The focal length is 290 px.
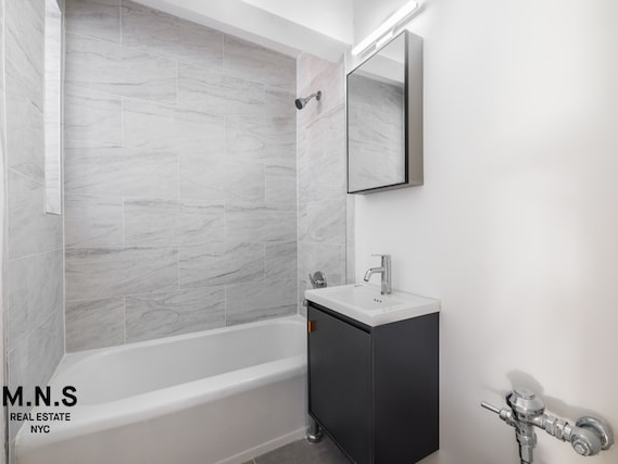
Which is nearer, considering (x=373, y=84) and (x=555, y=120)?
(x=555, y=120)

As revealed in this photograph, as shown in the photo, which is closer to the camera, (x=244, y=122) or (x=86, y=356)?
(x=86, y=356)

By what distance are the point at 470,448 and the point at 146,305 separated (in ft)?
6.20

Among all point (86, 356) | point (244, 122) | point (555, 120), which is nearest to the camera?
point (555, 120)

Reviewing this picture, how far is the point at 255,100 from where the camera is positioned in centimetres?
220

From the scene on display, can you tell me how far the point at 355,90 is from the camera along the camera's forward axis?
5.25 feet

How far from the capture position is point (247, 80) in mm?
2167

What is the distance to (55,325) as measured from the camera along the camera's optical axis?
1.56 meters

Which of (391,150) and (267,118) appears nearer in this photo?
(391,150)

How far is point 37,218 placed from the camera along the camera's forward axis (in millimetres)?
1285

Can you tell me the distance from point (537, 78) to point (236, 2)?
1300mm

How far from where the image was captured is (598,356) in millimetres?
765

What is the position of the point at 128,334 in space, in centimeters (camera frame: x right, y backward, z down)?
(-113, -188, 64)

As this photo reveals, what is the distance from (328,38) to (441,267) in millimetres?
1369

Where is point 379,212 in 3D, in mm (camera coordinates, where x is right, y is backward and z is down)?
(380, -1542, -104)

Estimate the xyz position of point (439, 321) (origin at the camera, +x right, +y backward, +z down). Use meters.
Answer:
(0.56, -1.22, 0.38)

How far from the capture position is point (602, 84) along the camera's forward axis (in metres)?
0.75

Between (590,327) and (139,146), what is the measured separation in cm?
228

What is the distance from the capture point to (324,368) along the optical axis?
1340 mm

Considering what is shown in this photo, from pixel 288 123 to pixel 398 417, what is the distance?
6.76 ft

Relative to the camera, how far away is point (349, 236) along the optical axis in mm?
1784

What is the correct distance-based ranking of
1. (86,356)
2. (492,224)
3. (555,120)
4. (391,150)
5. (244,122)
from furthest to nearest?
(244,122) > (86,356) > (391,150) > (492,224) > (555,120)

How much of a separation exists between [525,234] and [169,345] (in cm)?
201
